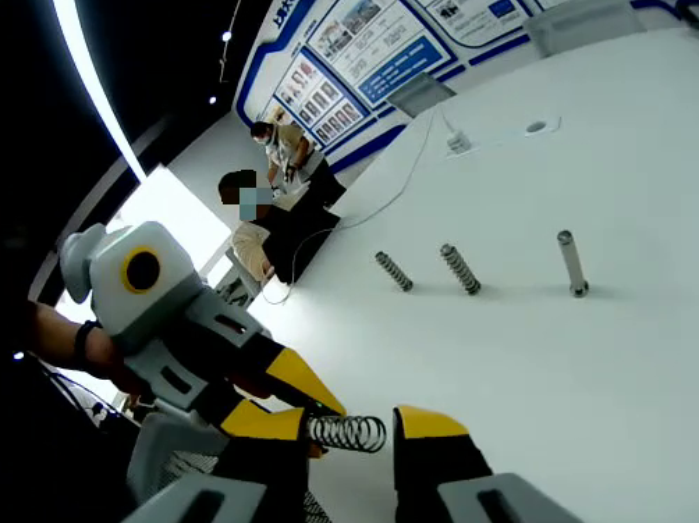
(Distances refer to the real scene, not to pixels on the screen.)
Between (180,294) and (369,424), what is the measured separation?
140 millimetres

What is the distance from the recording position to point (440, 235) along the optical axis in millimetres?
381

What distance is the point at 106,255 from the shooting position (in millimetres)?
120

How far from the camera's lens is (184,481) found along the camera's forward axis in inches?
1.80

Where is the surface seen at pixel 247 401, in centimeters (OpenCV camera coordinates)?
(-5.0, 6.8, 12.6)

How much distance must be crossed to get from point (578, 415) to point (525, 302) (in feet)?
0.36

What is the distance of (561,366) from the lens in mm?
151

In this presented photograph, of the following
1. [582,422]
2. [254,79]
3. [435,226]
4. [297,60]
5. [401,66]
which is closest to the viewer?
[582,422]

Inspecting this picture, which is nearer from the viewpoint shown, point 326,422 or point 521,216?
point 326,422

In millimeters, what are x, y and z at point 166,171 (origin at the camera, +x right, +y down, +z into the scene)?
(-2891, -1446, 3840)

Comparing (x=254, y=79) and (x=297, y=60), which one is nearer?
(x=297, y=60)

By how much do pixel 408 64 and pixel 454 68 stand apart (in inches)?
16.56

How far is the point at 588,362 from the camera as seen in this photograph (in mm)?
137

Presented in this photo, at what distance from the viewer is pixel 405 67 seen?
2.11 meters

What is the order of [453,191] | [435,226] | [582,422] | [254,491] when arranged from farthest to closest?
1. [453,191]
2. [435,226]
3. [582,422]
4. [254,491]

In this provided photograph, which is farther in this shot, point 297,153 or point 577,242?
point 297,153

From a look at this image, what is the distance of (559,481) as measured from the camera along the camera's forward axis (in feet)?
0.32

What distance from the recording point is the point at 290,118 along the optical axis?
3670mm

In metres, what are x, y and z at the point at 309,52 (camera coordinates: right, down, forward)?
(-0.419, -2.207, 2.492)

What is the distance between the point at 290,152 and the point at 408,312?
8.043 ft

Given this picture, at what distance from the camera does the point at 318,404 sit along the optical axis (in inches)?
5.13

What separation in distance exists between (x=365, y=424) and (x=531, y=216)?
0.919 feet

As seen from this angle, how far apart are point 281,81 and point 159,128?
183.1cm
